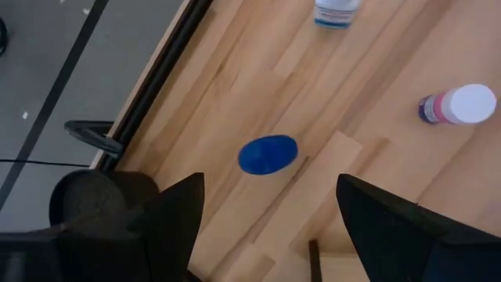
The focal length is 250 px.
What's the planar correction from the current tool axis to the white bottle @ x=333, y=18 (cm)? Right 8.7 centimeters; up 9.3 centimeters
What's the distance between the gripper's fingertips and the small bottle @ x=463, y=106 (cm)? Roughly 24.4 centimeters
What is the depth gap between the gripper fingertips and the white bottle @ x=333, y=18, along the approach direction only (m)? Roughly 0.243 meters
